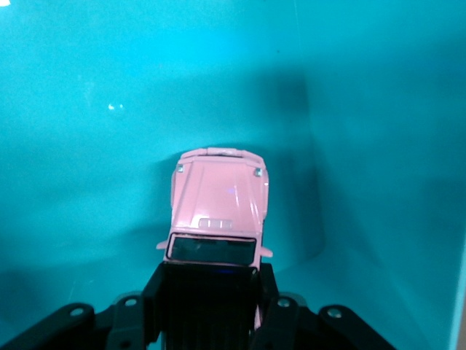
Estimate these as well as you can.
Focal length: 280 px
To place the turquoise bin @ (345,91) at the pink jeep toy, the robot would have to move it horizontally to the left in the image.
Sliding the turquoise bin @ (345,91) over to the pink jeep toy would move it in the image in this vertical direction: down.
